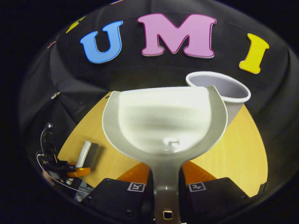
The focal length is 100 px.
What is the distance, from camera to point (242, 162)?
0.711 ft

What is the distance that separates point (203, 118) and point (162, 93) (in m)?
0.09

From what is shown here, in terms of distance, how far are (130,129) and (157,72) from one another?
440mm

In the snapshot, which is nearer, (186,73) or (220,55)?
(220,55)

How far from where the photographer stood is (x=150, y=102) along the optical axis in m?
0.18

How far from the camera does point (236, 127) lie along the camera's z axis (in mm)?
350

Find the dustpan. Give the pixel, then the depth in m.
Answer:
[164,124], 0.167 m

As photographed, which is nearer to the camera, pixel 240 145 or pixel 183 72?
pixel 240 145

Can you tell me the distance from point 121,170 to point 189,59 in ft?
2.08

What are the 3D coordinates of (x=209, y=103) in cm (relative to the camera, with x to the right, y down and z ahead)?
(10.9, -1.8, 15.7)

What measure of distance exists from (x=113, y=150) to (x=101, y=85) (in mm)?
541

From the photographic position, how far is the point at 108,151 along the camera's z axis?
396 mm

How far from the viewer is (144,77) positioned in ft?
1.82

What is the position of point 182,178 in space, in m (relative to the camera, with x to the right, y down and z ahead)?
(0.031, 0.080, 0.078)

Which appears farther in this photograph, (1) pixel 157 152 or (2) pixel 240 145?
(2) pixel 240 145

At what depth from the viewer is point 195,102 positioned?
16.5 cm

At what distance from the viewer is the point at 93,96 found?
0.69 metres

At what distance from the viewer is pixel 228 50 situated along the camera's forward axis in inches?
10.14

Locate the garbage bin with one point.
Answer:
[224,90]
